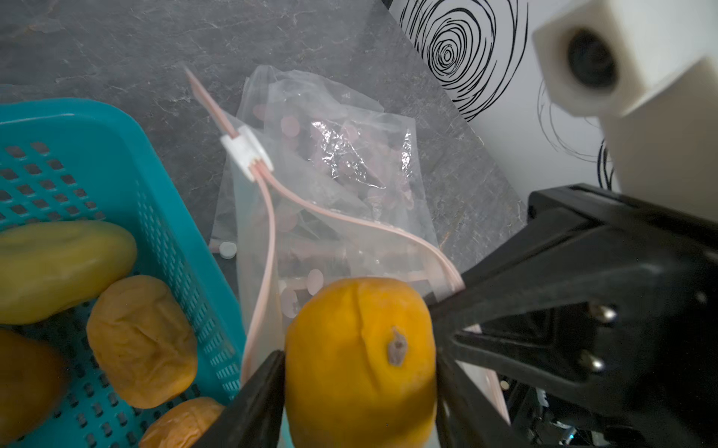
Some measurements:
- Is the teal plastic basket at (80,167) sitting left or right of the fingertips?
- left
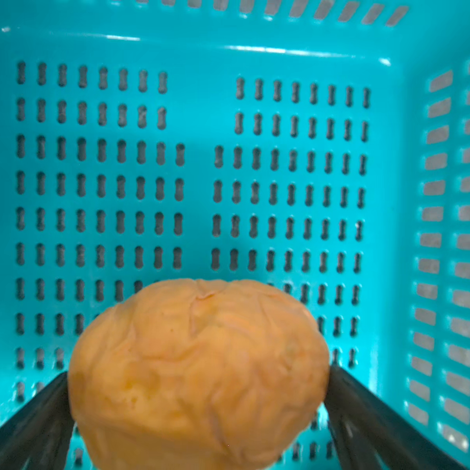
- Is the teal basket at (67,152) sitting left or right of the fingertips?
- left
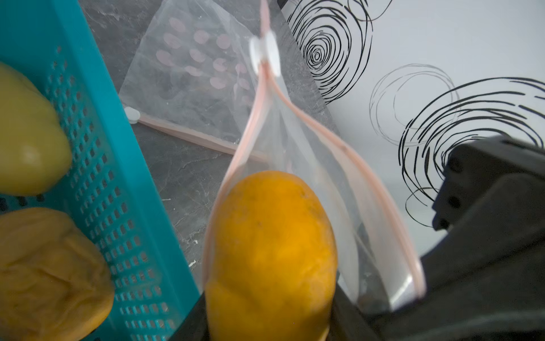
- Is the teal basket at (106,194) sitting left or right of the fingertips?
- left
